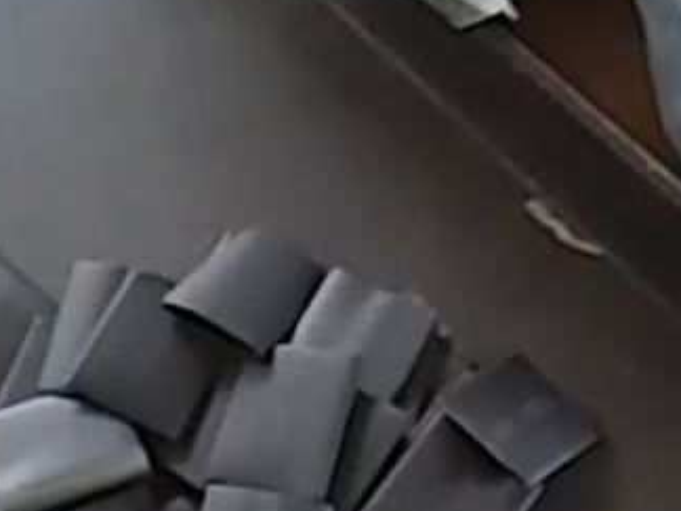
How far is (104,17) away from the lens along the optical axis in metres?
0.405

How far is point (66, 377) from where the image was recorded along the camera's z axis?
34.3cm

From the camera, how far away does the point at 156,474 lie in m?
0.334

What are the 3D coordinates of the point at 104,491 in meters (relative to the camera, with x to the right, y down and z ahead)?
(-0.048, 0.047, 0.330)

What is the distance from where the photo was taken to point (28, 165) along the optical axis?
0.387 meters

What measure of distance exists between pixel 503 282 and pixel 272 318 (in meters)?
0.057

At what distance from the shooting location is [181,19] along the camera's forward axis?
0.406 meters

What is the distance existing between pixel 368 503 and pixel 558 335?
0.214 feet

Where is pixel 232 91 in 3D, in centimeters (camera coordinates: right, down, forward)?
(-2.6, -3.9, 39.6)

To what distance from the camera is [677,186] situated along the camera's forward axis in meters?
0.356

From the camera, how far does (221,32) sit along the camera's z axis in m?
0.404

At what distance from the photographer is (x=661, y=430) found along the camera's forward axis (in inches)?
13.86

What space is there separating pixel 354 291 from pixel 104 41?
0.319 feet

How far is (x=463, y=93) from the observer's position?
0.392 meters

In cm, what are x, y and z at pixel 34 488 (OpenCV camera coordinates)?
(-6.1, 4.7, 32.7)
